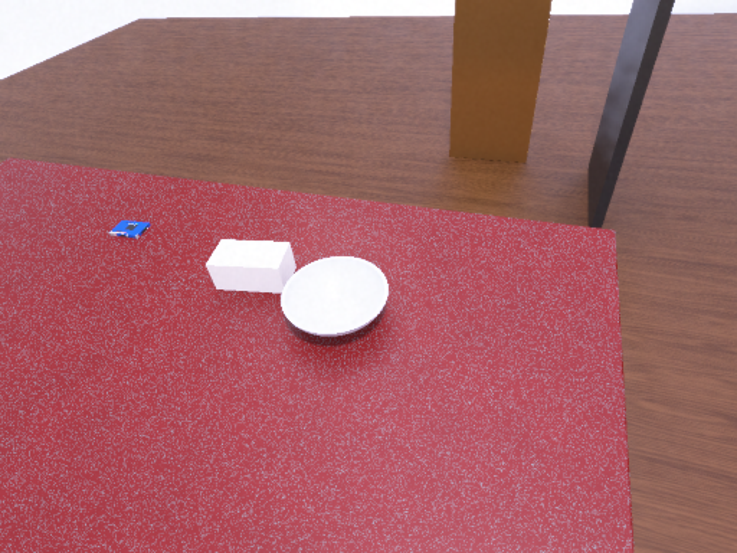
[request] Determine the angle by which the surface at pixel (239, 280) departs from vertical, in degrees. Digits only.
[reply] 0
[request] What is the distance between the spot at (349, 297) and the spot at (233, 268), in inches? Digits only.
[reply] 5.8
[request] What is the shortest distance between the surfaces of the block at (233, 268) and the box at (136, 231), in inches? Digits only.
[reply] 7.0
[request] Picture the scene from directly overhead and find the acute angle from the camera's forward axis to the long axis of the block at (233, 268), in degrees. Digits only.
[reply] 76
